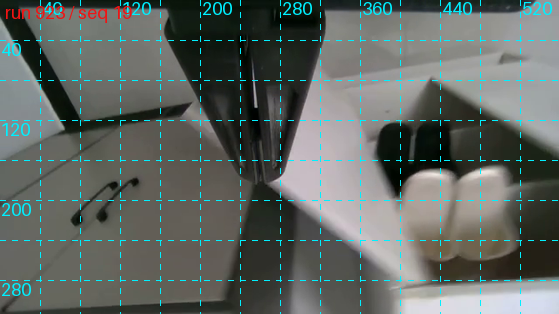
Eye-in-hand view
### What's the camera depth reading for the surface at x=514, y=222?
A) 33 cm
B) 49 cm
B) 49 cm

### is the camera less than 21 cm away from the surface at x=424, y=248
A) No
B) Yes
A) No

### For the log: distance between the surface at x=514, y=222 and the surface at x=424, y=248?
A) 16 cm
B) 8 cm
A) 16 cm

